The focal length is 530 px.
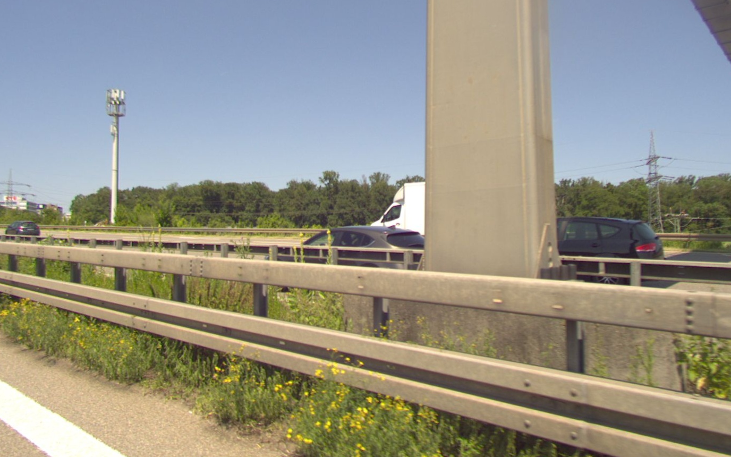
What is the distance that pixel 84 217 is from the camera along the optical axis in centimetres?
7094

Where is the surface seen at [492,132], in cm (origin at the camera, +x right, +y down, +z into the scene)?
(106, -78, 440)

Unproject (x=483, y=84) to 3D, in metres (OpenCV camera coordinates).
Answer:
(1.00, -1.18, 4.46)

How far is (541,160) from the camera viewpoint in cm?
417

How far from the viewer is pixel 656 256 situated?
510cm

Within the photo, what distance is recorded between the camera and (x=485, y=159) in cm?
444

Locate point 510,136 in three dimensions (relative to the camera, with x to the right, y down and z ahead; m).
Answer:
(1.17, -0.72, 4.31)

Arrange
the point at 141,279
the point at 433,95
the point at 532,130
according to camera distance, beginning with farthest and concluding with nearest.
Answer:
the point at 141,279 > the point at 433,95 > the point at 532,130

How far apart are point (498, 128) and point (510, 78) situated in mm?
399

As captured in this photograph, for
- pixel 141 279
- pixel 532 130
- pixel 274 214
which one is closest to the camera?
pixel 532 130

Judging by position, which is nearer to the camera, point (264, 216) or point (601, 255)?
point (601, 255)

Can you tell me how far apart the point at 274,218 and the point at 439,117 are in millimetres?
46495

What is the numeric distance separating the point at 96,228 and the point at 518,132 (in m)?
62.6

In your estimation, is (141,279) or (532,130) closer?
(532,130)

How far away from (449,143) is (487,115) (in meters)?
0.43

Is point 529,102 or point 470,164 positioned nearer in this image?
point 529,102

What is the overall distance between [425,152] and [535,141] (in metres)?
1.07

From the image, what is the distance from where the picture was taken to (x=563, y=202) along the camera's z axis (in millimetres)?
21125

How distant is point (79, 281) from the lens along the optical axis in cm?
963

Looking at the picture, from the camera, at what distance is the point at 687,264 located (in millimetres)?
5093

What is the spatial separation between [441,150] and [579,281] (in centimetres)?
230

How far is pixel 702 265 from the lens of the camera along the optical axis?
500cm

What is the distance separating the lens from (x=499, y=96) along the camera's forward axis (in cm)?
436
